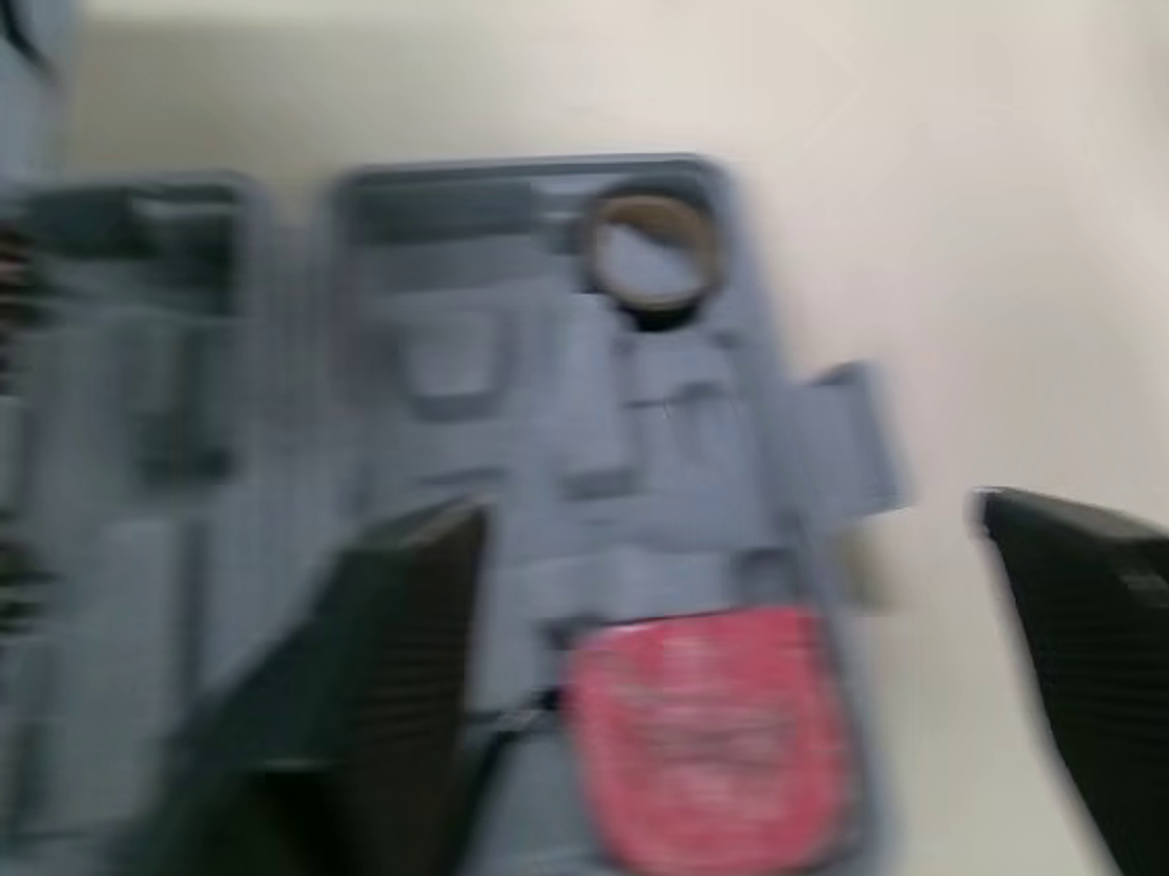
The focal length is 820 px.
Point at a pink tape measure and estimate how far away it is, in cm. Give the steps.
Pixel: (707, 719)
Endpoints: (585, 778), (841, 727)
Size in the image = √((841 - 585)² + (778 - 727)²) = 261 px
Physical size ≈ 5.7 cm
Distance = focal length · physical size / size in the image = 820 · 5.7 / 261 = 17.9 cm
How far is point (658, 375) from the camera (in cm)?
22.2
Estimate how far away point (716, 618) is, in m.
0.188
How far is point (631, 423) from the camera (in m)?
0.215
